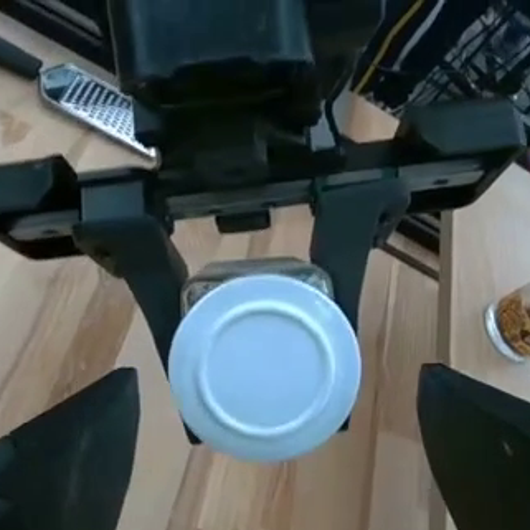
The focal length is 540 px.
If the photo were rotated 360 degrees, which side would the metal grater end up on, left or right?
Answer:
left
Relative to the gripper, which way, left or right in the camera view, is the metal grater's sideways misalignment?
Answer:
left
